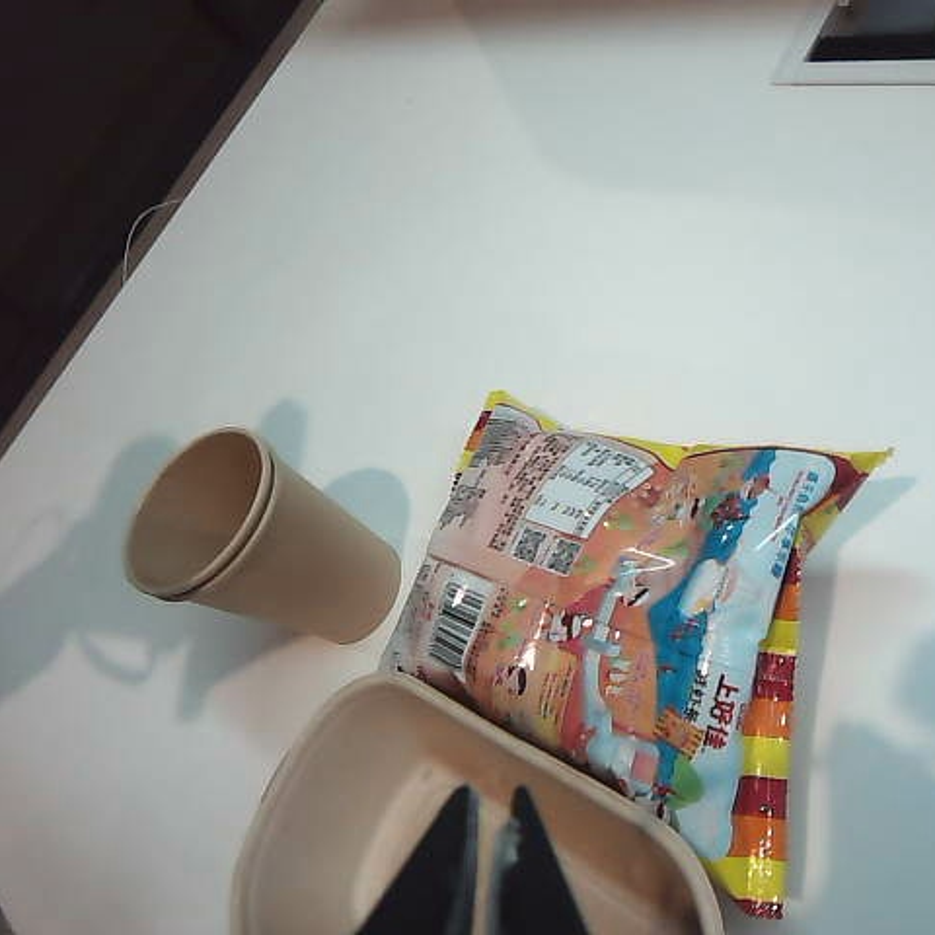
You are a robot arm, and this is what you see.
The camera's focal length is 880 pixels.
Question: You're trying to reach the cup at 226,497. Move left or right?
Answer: left

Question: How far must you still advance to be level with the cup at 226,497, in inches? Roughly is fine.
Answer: 10 inches

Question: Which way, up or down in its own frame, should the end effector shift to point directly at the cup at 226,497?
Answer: down

